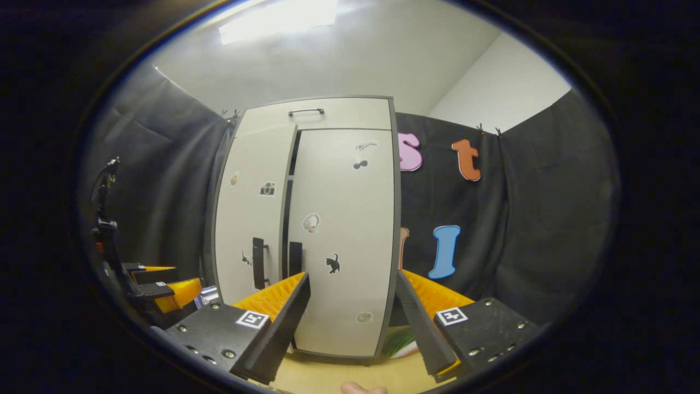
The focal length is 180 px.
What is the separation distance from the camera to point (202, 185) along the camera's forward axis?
0.636 meters

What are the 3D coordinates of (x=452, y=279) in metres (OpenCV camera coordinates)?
(0.539, 0.477, 0.735)

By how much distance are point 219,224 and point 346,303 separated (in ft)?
1.367

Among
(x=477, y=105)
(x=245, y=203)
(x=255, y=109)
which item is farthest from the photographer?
(x=477, y=105)

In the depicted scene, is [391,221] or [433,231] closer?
[391,221]

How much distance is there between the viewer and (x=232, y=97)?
1.350 m

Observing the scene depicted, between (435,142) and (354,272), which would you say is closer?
(354,272)

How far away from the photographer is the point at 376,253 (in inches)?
15.48

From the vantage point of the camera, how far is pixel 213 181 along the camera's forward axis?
66.5 centimetres

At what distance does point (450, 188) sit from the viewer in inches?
29.55

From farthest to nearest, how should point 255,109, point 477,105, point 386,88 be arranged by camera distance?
point 386,88
point 477,105
point 255,109

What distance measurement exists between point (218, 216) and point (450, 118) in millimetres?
1987

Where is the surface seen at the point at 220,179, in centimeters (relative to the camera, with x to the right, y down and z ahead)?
(-38.6, -7.2, 41.4)

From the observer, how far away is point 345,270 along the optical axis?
388 millimetres

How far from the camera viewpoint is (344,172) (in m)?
0.428

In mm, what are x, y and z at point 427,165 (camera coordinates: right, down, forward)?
(367, -191, 767)

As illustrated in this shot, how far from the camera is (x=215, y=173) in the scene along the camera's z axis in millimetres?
666

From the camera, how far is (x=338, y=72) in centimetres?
127.8

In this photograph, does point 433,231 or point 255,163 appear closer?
point 255,163

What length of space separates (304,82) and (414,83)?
3.761 ft

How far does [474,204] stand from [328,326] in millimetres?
868

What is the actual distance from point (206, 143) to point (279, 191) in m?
0.677

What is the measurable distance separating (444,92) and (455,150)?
52.72 inches
